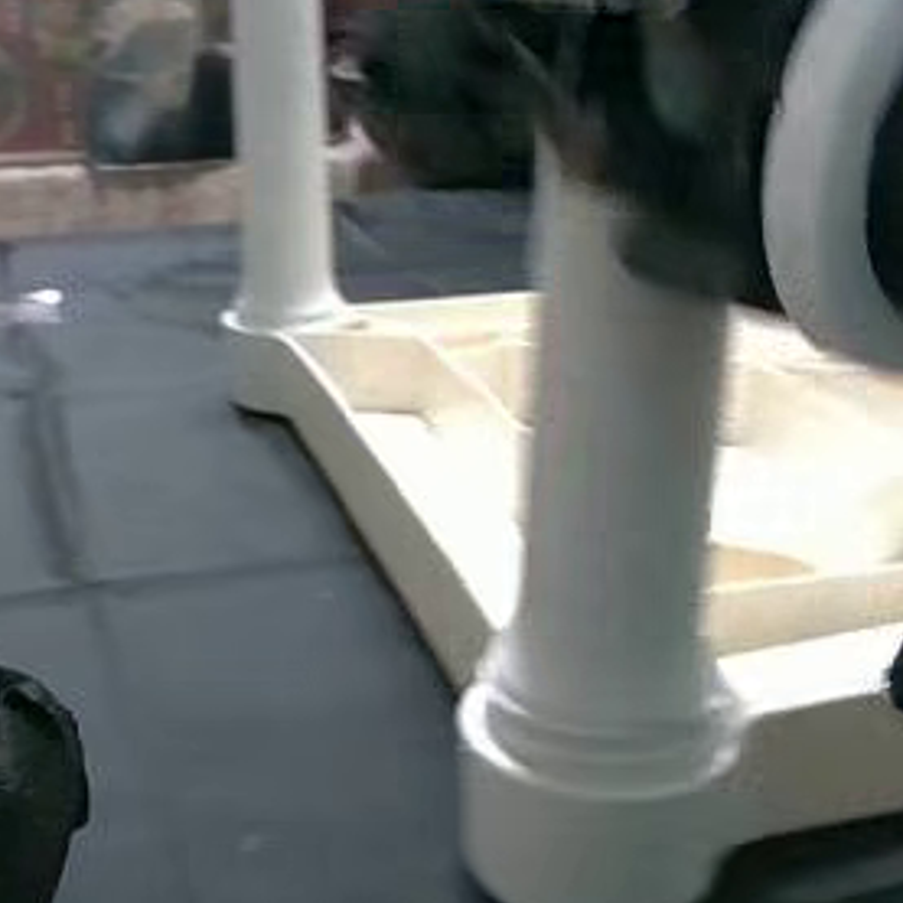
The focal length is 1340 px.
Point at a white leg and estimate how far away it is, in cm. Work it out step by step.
Position in the image: (278, 11)
Edge pixels: (236, 68), (324, 68)
Size in the image = 324 - 236 = 88 px
Actual size ≈ 3.2 cm
Distance = focal length * actual size / size in the image = 1340 * 3.2 / 88 = 48.7 cm
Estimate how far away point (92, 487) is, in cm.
47.1
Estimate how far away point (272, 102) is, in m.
0.495
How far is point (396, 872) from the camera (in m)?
0.273
